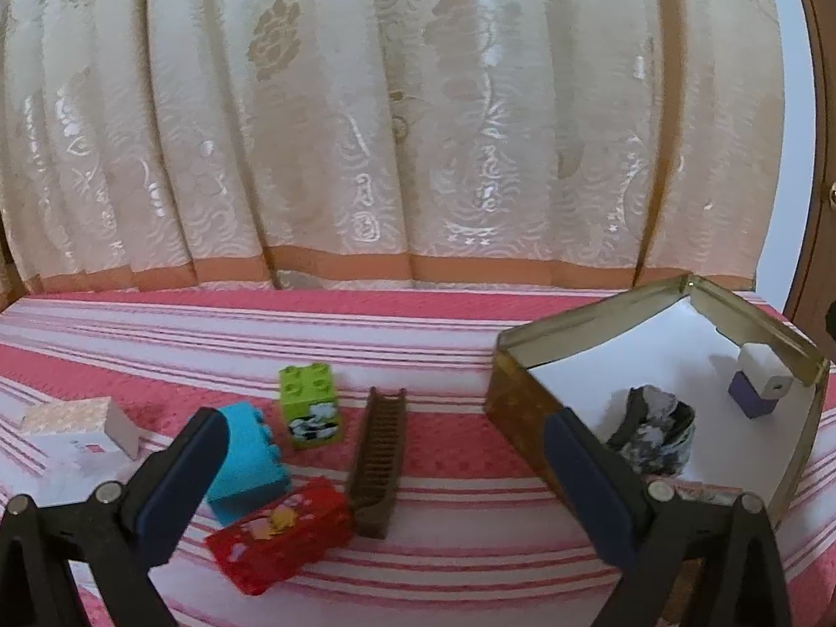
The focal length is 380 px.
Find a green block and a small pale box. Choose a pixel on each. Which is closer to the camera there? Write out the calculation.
Green block: at (310, 414), depth ≈ 19.7 cm
Small pale box: at (86, 422), depth ≈ 16.0 cm
Comparison: 16.0 < 19.7
Closer: small pale box
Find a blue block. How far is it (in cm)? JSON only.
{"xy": [247, 462], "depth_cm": 16.2}
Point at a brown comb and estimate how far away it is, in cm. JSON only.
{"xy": [378, 462], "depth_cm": 18.5}
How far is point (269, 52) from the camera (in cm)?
30.0
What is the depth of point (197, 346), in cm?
30.4
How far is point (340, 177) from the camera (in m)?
0.338
